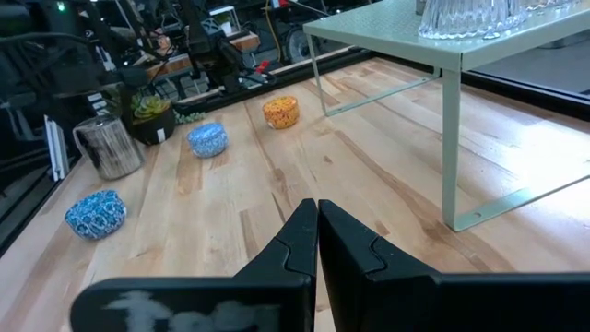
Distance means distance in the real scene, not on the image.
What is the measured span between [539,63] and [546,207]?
2.95 m

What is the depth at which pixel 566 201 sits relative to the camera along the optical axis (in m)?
0.25

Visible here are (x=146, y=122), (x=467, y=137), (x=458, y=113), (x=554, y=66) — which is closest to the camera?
(x=458, y=113)

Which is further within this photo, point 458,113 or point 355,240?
point 458,113

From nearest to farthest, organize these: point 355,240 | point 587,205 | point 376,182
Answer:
point 355,240
point 587,205
point 376,182

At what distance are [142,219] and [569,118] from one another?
0.54 meters

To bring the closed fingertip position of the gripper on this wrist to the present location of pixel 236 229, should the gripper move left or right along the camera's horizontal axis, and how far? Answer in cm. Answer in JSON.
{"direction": "left", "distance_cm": 7.3}

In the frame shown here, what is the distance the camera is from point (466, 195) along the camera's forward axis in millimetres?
287

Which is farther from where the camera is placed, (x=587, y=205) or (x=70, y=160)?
(x=70, y=160)

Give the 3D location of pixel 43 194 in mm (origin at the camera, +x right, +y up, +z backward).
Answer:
(-445, -52, -527)

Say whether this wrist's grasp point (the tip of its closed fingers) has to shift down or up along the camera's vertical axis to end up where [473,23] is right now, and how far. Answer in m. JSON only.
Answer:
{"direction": "up", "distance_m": 0.114}

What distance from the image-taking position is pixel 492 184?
0.29 meters

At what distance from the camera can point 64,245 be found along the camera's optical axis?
14.85 inches

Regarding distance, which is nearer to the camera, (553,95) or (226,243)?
(226,243)

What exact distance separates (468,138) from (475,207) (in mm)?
125

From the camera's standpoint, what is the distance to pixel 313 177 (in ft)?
1.23

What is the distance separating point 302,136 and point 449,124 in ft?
0.93

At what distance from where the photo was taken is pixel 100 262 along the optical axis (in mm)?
331

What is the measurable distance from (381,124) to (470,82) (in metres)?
0.18

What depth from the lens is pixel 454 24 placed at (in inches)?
8.21

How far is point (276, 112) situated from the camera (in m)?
0.50

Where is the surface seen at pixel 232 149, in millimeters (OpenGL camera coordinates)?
(-102, 25, -499)

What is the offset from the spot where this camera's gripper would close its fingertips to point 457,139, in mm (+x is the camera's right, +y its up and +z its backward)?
(108, 37, -106)

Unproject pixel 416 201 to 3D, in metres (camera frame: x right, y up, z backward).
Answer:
(0.121, -0.036, -0.295)

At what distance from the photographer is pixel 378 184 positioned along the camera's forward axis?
1.087ft

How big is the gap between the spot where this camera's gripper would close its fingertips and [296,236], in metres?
0.04

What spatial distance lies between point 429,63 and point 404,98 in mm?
314
